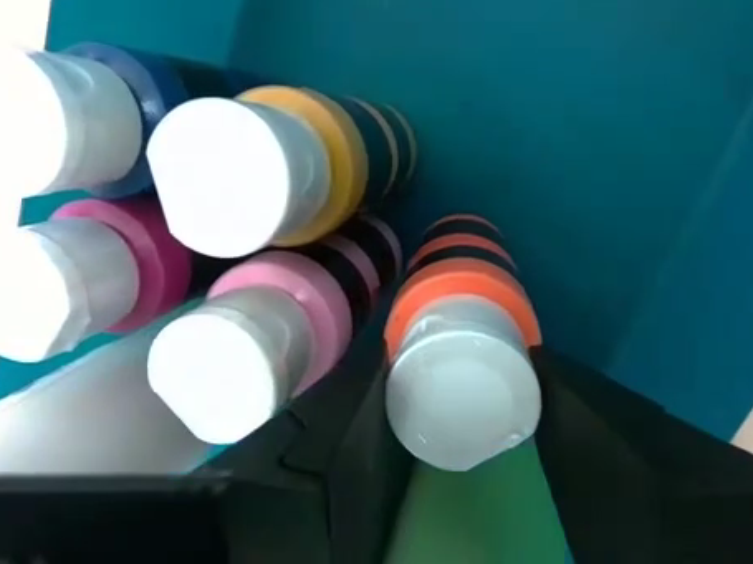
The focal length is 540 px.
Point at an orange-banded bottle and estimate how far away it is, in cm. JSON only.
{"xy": [462, 333], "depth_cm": 8.9}
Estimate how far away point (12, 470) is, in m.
0.106
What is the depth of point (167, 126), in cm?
8.8
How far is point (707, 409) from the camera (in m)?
0.130
